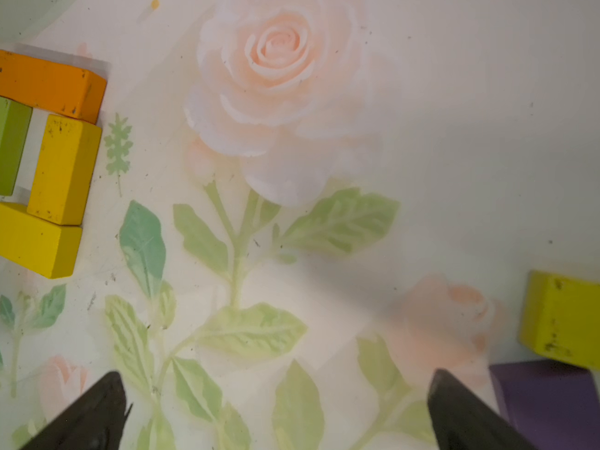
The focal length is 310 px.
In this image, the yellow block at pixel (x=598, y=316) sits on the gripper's right.
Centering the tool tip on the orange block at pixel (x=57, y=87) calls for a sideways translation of 13.6 centimeters left.
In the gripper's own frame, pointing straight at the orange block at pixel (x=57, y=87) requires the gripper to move up.
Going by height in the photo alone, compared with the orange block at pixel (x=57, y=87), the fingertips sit lower.
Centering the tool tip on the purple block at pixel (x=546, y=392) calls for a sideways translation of 10.1 centimeters right.
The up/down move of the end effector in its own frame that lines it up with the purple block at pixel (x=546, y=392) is 2.3 centimeters down.
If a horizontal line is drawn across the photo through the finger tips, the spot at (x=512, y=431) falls below it.
